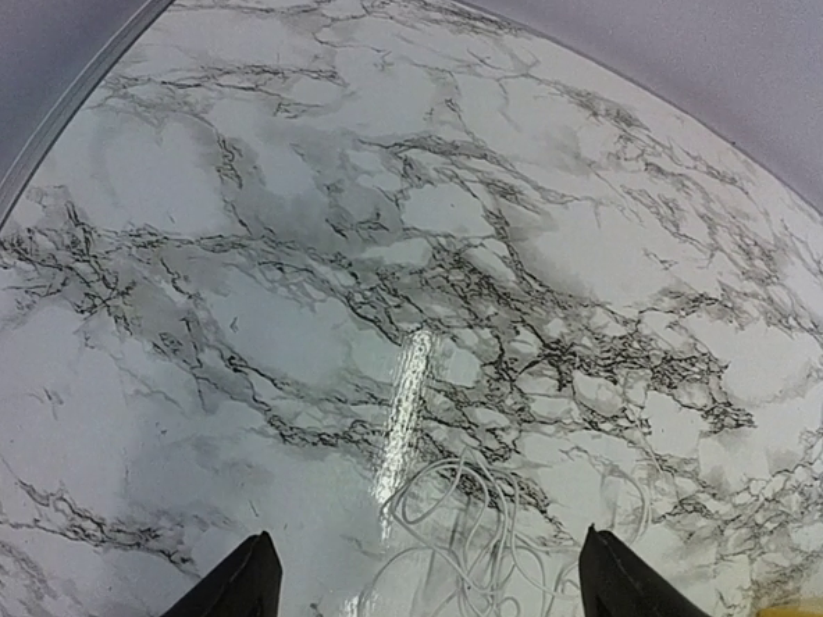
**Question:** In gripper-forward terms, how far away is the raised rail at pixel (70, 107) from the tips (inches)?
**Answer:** 8.6

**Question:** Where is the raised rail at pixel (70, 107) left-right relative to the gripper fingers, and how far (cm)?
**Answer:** left: 25.2

